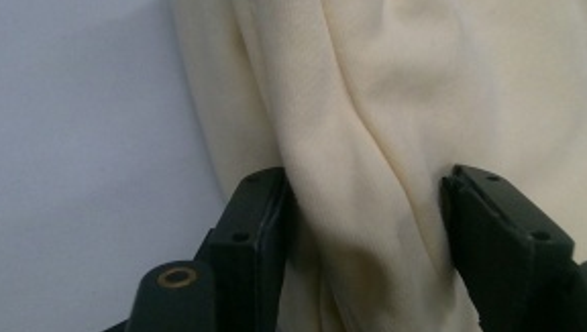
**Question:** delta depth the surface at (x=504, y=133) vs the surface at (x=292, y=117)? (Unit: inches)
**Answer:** 1.2

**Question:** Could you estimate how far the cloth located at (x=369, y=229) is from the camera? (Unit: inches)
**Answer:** 2.8

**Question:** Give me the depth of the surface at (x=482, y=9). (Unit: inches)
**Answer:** 4.0

